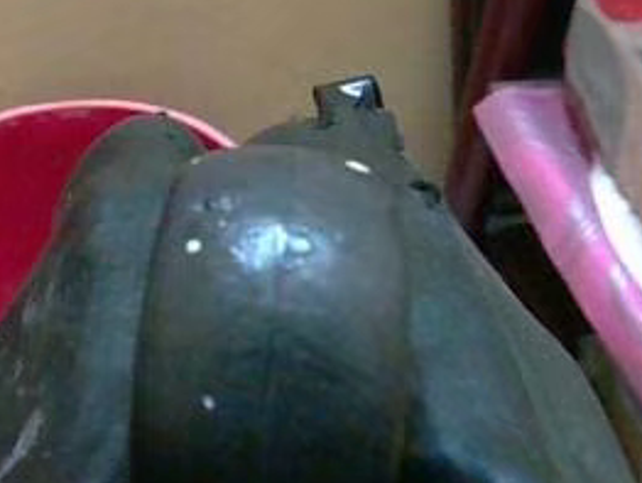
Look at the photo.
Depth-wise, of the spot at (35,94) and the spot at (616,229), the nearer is the spot at (616,229).
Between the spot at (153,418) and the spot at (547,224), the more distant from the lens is the spot at (547,224).
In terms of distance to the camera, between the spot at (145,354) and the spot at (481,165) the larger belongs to the spot at (481,165).
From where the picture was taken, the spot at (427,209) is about 8.2 cm away.
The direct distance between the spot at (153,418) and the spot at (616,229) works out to 69.0 cm.
